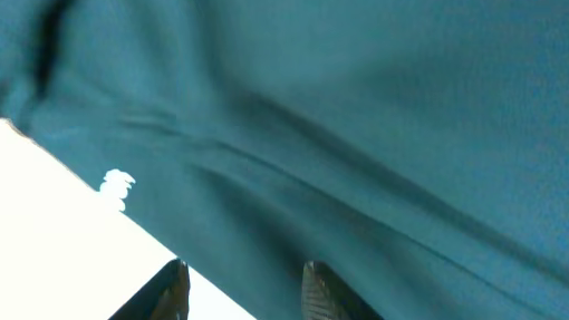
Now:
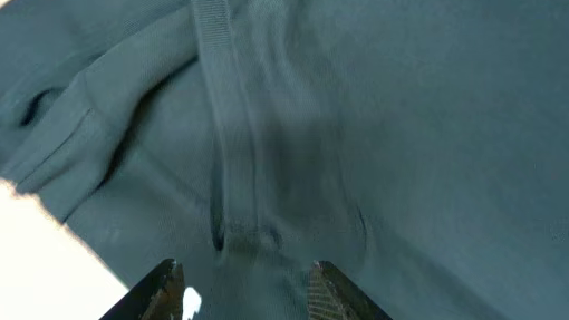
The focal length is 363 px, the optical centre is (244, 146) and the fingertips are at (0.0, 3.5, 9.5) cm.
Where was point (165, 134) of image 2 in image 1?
[82, 54]
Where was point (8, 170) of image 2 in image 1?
out of view
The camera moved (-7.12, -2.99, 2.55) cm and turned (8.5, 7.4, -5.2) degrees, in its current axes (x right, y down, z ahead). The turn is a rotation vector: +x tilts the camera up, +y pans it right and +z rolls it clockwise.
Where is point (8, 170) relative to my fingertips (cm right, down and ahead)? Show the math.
In image 1: out of view, so can't triangulate
Depth: about 17.3 cm
Right of the camera: about -11.4 cm
Down from the camera: about 1.1 cm
Offset = (right, down, depth) - fingertips = (-11.4, 1.1, 17.3) - (0.0, 3.5, 9.5) = (-11.4, -2.4, 7.8) cm
Would closing now pinch that exact spot? no
